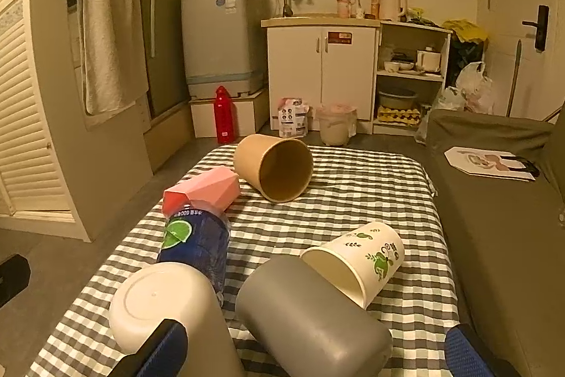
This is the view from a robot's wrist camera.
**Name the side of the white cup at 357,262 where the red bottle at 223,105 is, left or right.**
Left

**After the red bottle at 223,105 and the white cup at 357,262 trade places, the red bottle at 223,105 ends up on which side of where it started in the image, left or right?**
Right

